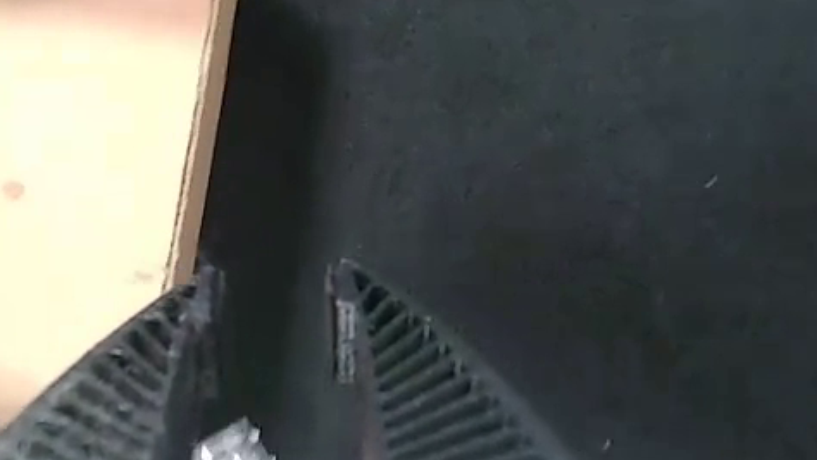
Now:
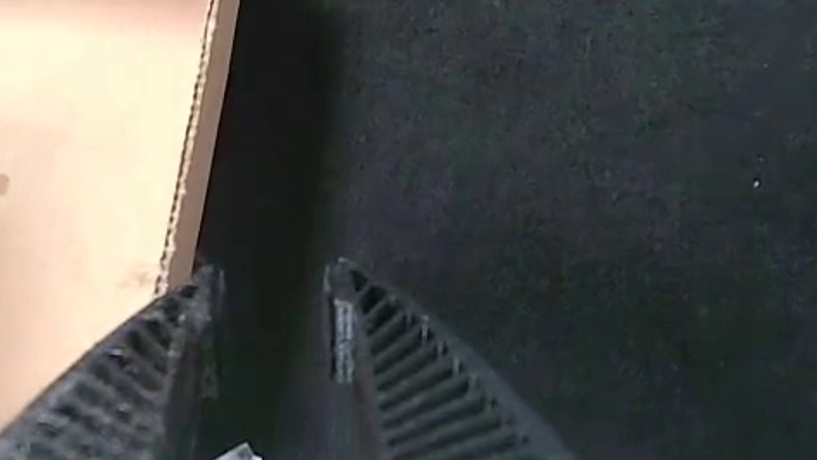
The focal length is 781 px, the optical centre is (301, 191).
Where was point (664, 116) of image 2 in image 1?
[626, 120]
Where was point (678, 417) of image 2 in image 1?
[639, 397]
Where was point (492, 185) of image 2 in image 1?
[468, 186]
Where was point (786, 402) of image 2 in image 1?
[739, 382]
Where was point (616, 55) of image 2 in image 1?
[582, 65]
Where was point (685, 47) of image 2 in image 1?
[645, 56]
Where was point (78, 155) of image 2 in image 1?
[87, 163]
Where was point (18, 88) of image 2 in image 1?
[30, 102]
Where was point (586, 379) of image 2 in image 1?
[555, 363]
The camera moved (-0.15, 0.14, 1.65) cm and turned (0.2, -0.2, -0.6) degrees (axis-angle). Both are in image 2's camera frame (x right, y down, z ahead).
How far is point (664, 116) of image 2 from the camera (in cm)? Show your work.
Match in image 1: (626, 120)
Lens distortion: small
With the camera's turn undone = (626, 120) rotated by (-0.2, 0.2, 0.6) degrees = (630, 126)
Shift in x = 630 − 664 = -34 px
Pixels from centre = 630 − 301 = 329 px
Depth = (focal length × move right − pixels from centre × move ahead) ÷ shift = (781 × (-0.15) − 329 × 1.65) ÷ (-34) = (-117.15 − 542.85) ÷ (-34) = -660 ÷ (-34) = 19.4 cm
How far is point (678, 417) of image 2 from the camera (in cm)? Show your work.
Match in image 1: (639, 397)
Lens distortion: small
With the camera's turn undone = (639, 397) rotated by (-0.2, 0.2, 0.6) degrees = (640, 404)
Shift in x = 640 − 678 = -38 px
Pixels from centre = 640 − 301 = 339 px
Depth = (focal length × move right − pixels from centre × move ahead) ÷ shift = (781 × (-0.15) − 339 × 1.65) ÷ (-38) = (-117.15 − 559.35) ÷ (-38) = -676.5 ÷ (-38) = 17.8 cm
